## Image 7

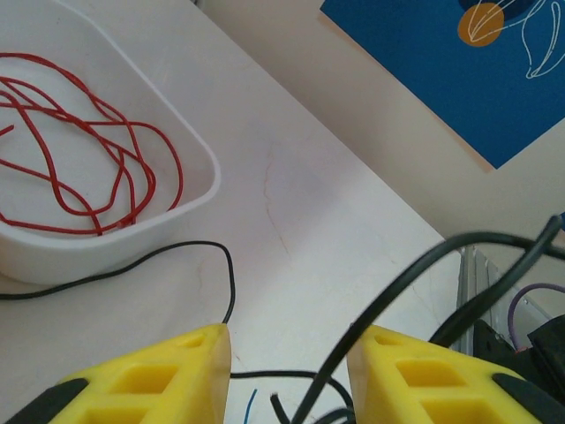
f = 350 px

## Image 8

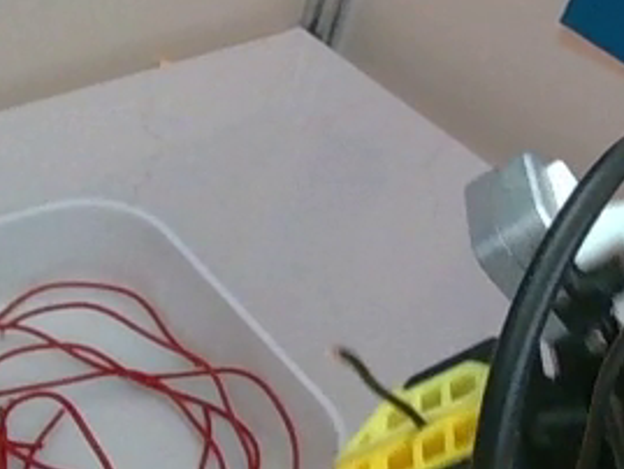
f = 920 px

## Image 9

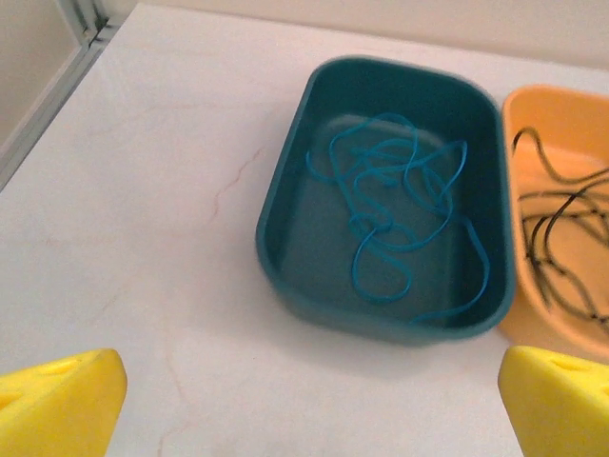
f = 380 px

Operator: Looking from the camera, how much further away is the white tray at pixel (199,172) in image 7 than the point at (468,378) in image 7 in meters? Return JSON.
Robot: {"answer_m": 0.225}
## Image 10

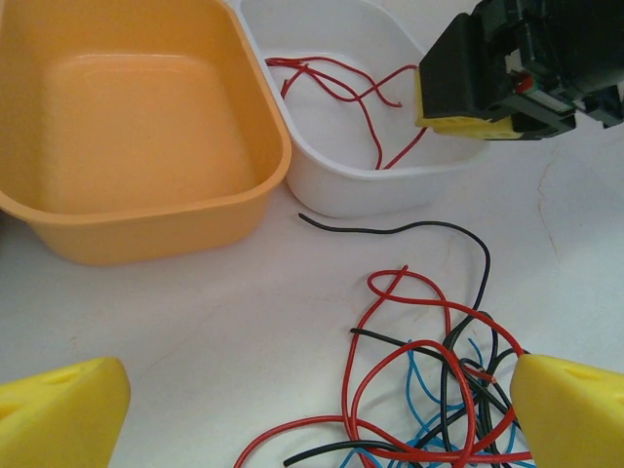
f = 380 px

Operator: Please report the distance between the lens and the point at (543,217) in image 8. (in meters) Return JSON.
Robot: {"answer_m": 0.229}
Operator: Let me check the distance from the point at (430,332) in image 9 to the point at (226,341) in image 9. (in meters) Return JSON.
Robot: {"answer_m": 0.137}
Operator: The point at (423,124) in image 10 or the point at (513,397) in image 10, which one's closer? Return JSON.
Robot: {"answer": "point at (513,397) in image 10"}
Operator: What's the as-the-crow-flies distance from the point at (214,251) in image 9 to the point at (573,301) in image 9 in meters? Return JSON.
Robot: {"answer_m": 0.286}
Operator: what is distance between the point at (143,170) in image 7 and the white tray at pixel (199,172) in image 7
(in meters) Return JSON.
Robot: {"answer_m": 0.063}
